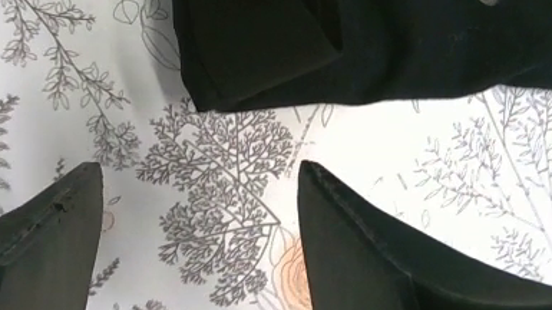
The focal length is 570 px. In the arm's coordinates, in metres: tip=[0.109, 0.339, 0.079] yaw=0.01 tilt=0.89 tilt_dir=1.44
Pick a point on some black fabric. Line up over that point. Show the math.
Black fabric: at (419, 39)
Going straight down, the gripper lands at: (172, 155)
Gap right in the image ≈ 0.089 m
Gap up in the image ≈ 0.043 m
Image right, in the arm's axes = (cos(yaw), sin(yaw)) = (cos(0.01), sin(0.01)) = (1.000, 0.010)
Image up, in the arm's axes = (-sin(yaw), cos(yaw)) = (-0.010, 1.000)
Move = gap right × image right + gap up × image up = 0.089 × (1.000, 0.010) + 0.043 × (-0.010, 1.000) = (0.089, 0.044) m
Target = tip + move = (0.109, 0.339) + (0.089, 0.044) = (0.198, 0.383) m
Distance to move = √(0.089² + 0.044²) = 0.099 m
Already lined up (within 0.02 m)? 0.099 ≥ 0.02, so no
